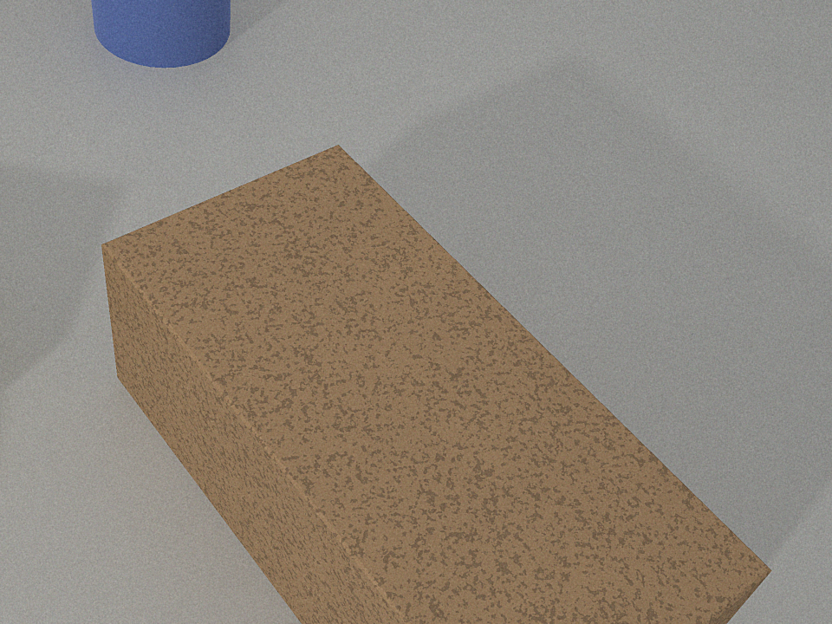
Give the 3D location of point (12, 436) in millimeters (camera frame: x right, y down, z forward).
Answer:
(-128, 40, 344)

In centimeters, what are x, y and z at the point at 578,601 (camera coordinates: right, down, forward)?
(3.9, 7.0, 26.1)

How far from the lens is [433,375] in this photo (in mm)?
299

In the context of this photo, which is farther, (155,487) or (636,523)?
(155,487)

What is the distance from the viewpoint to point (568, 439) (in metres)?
0.291

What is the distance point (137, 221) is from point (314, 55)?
0.421 ft

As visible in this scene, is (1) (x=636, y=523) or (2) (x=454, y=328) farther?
(2) (x=454, y=328)

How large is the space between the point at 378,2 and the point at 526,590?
34.3 centimetres

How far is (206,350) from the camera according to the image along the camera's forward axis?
29.4 cm

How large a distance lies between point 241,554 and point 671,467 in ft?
0.487

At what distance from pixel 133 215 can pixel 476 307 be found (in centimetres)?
16.1

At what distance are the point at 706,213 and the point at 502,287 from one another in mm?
105

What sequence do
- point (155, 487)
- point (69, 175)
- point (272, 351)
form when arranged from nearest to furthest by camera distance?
point (272, 351), point (155, 487), point (69, 175)

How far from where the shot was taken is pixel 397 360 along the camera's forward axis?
30.1cm

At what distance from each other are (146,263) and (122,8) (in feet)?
0.602

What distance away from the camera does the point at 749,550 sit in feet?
0.909

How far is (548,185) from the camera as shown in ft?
1.496

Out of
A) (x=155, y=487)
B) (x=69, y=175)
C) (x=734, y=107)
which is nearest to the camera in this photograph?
(x=155, y=487)

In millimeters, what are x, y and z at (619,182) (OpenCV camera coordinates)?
(87, -55, 463)

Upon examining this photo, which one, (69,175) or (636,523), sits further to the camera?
(69,175)

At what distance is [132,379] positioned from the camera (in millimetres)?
349

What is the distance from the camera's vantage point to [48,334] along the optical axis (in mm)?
372

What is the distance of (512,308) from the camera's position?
0.409m
